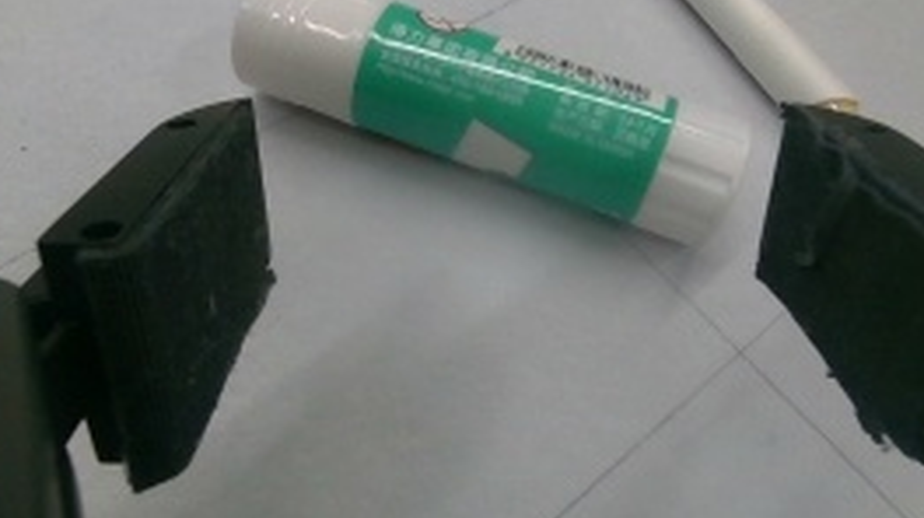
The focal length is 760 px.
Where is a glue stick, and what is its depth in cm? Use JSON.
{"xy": [551, 124], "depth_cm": 13.5}
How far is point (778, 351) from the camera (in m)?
0.140
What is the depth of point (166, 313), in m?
0.078
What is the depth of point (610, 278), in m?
0.144
